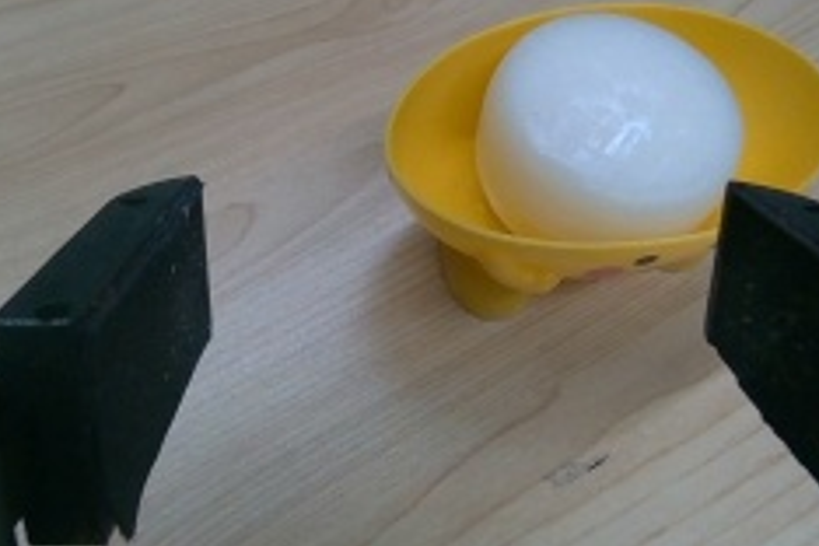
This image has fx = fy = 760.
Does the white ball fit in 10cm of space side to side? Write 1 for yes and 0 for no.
1
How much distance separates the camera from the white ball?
18.2cm
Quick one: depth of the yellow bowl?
18.5cm
